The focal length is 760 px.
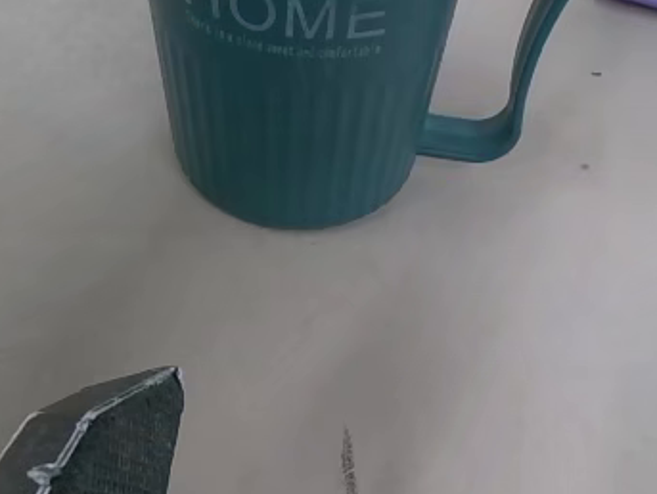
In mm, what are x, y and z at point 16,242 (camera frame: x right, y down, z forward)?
(-83, -1, 208)

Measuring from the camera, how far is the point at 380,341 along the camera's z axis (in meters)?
0.19

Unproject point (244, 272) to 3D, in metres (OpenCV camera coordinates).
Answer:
(-0.022, 0.007, 0.205)

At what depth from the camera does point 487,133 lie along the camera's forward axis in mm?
230

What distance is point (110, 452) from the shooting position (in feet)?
0.25

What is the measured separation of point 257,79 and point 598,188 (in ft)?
0.39

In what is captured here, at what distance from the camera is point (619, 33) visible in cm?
29.5

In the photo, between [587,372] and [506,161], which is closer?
[587,372]

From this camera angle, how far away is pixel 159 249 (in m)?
0.21

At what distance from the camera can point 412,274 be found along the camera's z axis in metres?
0.21

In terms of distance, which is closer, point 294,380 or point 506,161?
point 294,380

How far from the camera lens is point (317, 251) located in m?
0.21

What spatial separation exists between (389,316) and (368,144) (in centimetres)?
4.5

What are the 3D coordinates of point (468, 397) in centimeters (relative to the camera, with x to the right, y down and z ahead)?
(3.5, 3.7, 18.4)

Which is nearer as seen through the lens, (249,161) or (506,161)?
(249,161)

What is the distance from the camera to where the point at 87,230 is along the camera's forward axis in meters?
0.21

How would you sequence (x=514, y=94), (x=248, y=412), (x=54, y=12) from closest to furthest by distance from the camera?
(x=248, y=412) → (x=514, y=94) → (x=54, y=12)

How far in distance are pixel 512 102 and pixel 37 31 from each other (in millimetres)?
160

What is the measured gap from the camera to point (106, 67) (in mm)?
254

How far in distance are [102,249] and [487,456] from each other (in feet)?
0.38

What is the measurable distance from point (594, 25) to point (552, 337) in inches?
6.13

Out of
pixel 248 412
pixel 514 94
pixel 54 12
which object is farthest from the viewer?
pixel 54 12

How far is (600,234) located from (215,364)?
0.393ft
